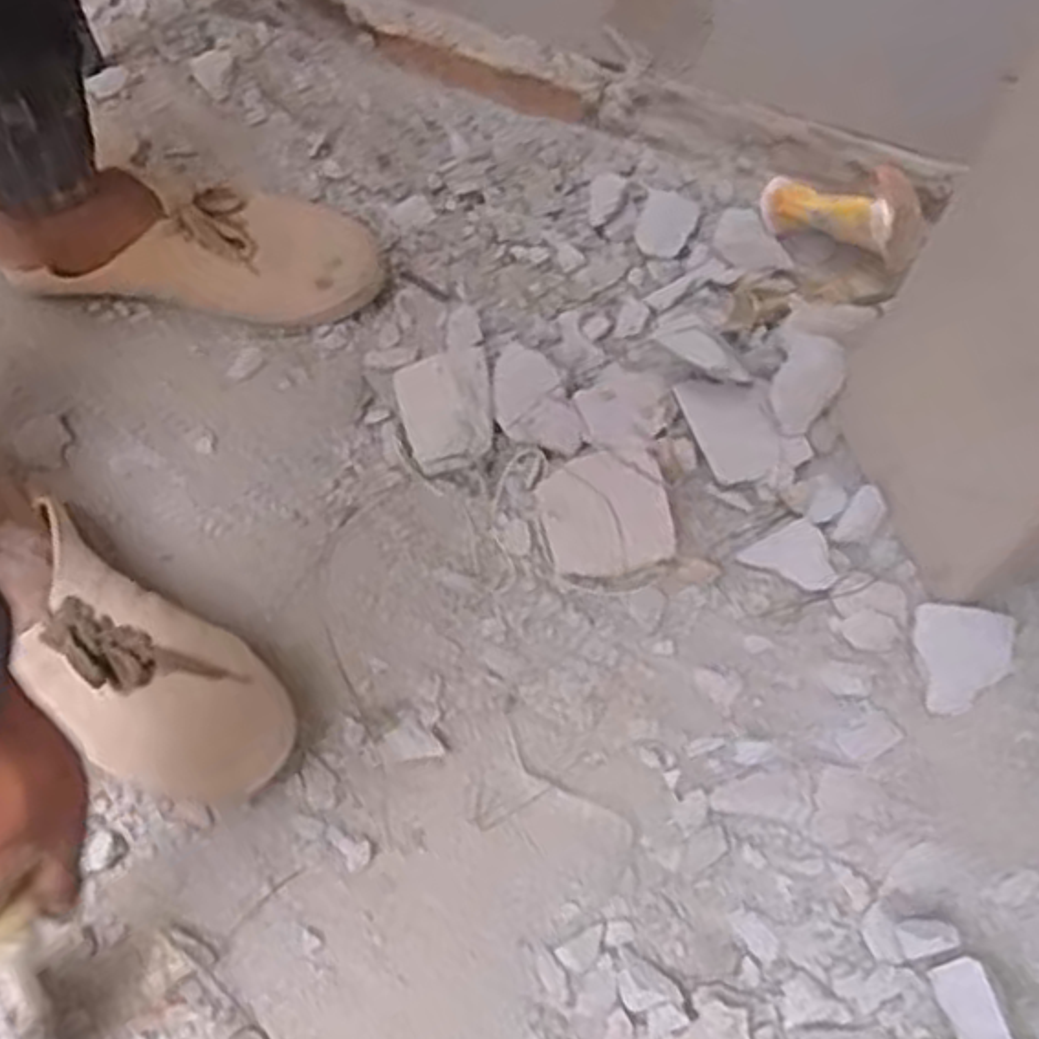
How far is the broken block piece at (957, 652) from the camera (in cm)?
69.1
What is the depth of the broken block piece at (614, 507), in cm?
72.2
